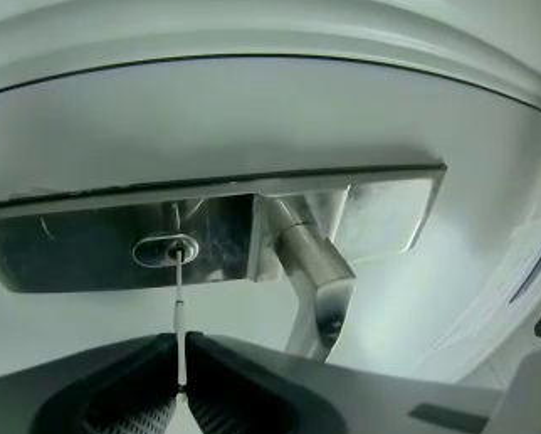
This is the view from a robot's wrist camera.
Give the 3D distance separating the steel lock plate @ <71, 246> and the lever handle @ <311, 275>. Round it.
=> 12 cm.
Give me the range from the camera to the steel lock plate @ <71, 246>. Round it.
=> 11 cm.
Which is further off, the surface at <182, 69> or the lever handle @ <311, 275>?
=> The lever handle @ <311, 275>.
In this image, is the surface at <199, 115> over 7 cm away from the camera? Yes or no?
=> Yes.
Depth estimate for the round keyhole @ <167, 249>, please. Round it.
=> 13 cm.
